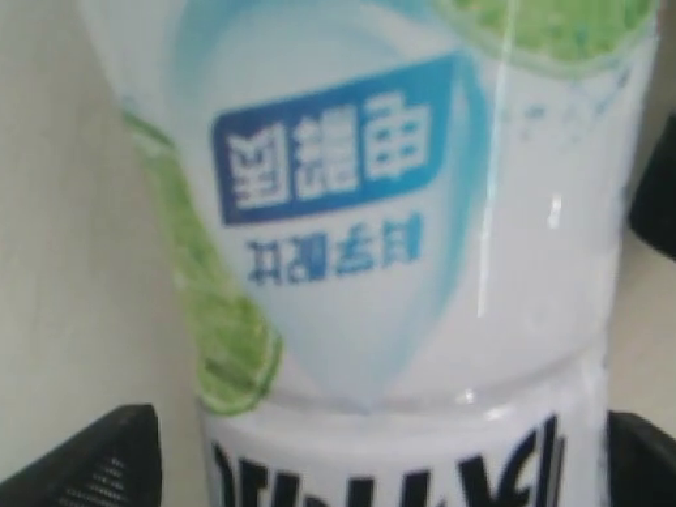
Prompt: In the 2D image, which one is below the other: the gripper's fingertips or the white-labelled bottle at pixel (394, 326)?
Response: the gripper's fingertips

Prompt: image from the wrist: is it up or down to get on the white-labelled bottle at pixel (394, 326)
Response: up

